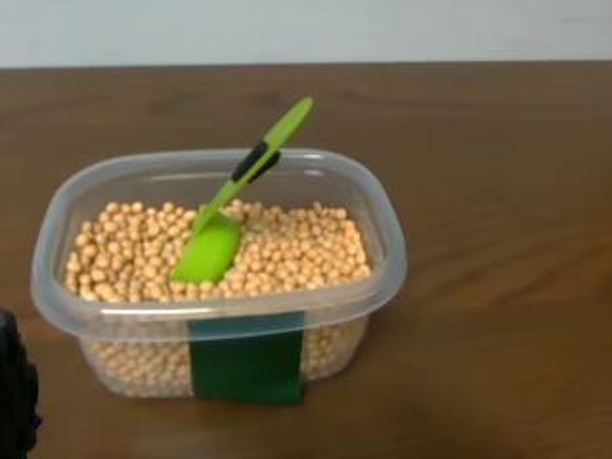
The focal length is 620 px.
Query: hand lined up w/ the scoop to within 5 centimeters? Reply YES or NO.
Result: NO
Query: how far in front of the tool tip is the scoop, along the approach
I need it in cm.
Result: 19.1 centimeters
